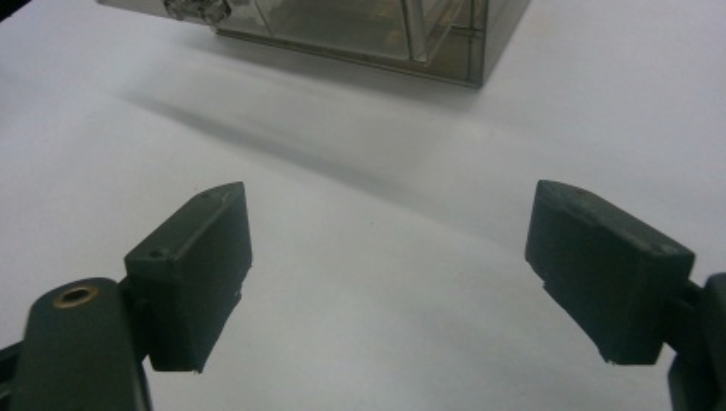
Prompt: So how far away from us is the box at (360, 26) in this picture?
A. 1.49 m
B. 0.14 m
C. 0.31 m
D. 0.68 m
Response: B. 0.14 m

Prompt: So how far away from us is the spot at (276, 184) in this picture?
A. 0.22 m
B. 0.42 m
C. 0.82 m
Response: A. 0.22 m

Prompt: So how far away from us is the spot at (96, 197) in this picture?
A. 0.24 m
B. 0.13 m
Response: A. 0.24 m

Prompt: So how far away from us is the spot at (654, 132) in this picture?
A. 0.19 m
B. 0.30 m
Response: A. 0.19 m

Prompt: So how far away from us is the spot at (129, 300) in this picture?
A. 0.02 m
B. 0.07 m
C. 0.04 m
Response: B. 0.07 m

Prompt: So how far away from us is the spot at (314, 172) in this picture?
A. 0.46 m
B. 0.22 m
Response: B. 0.22 m

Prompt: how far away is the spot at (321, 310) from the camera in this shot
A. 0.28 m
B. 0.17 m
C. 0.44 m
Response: B. 0.17 m

